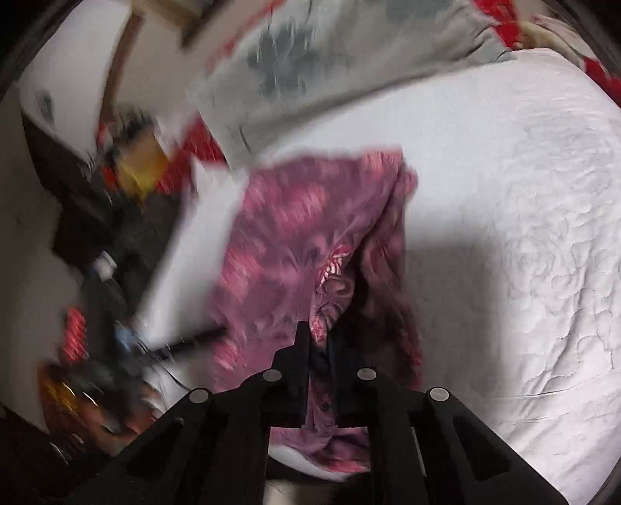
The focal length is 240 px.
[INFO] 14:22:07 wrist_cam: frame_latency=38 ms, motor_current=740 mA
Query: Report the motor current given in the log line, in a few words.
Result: 740 mA
Query: distance from camera to point <122, 177>? (in m)
Result: The depth is 0.815m.
Query: Compute the depth difference, point <280, 154> minus point <422, 178>. (in m)
Result: by 0.234m
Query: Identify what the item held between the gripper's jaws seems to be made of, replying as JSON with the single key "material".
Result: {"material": "fabric"}
Query: Need depth of the purple floral garment @ <310, 218> from the camera. (in m)
Result: 0.190m.
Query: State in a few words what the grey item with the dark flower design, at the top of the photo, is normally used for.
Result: Resting the head on
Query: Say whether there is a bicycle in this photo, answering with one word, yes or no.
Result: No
